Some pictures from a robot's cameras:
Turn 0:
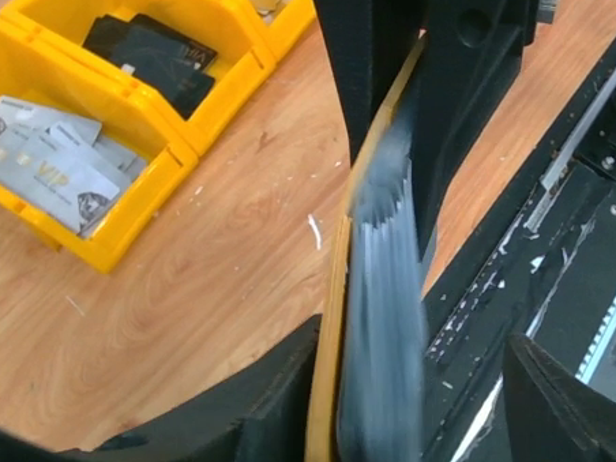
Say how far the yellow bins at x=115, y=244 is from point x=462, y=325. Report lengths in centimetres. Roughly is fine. 28
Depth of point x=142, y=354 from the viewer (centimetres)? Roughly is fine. 47
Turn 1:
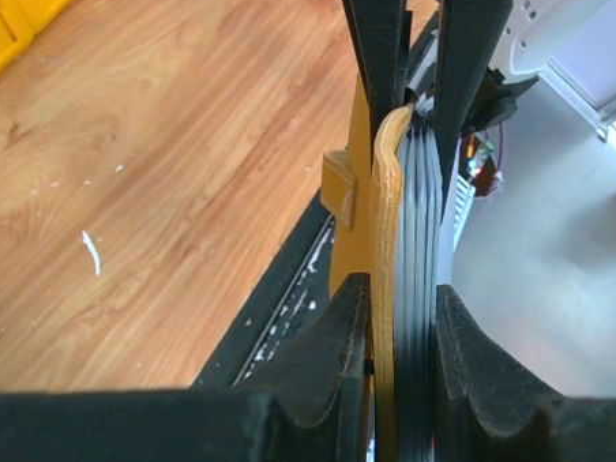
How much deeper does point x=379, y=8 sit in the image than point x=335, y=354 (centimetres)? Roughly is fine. 4
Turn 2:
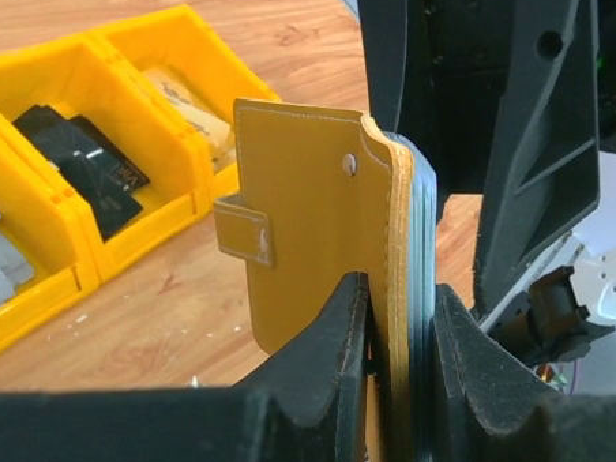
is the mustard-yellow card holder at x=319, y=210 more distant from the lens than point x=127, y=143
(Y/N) N
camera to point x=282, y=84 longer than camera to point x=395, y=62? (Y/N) Y
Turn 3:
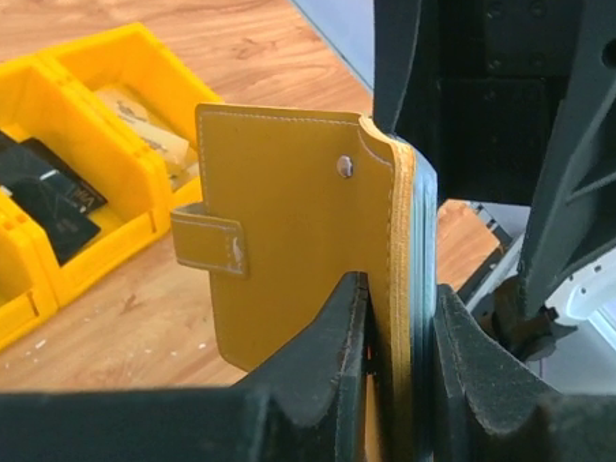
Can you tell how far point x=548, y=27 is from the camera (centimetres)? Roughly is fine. 19
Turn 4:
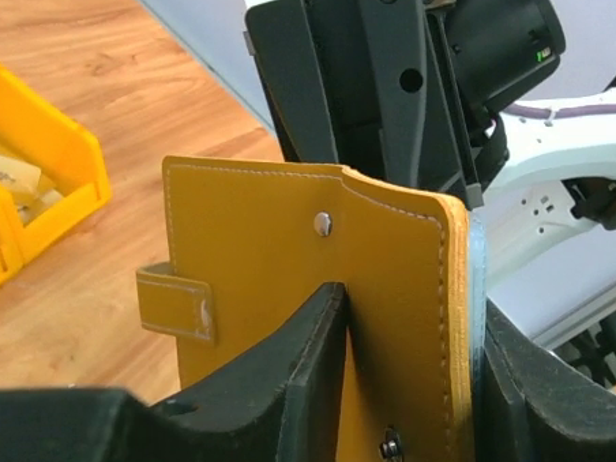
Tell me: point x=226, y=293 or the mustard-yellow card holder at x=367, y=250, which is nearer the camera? mustard-yellow card holder at x=367, y=250
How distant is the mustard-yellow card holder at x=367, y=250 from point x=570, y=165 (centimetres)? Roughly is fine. 34
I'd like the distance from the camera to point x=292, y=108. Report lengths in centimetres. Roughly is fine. 20
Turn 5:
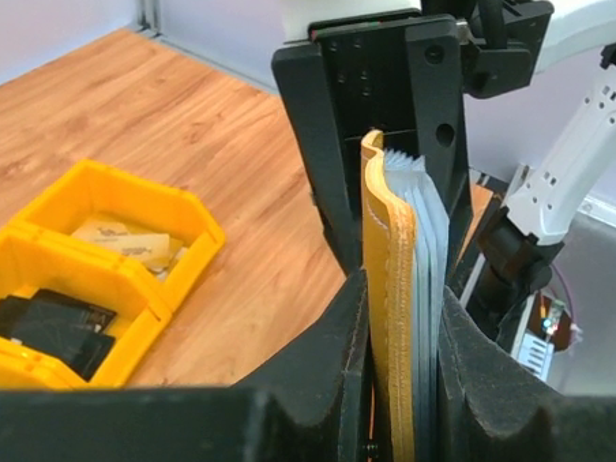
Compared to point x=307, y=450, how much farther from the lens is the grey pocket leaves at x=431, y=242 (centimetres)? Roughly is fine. 5
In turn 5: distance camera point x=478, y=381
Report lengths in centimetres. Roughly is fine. 8
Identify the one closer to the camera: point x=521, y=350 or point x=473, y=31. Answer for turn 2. point x=473, y=31
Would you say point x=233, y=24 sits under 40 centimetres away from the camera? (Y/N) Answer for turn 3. N
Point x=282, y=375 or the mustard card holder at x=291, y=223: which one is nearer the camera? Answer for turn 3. point x=282, y=375
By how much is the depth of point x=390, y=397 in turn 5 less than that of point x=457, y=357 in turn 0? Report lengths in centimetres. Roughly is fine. 38
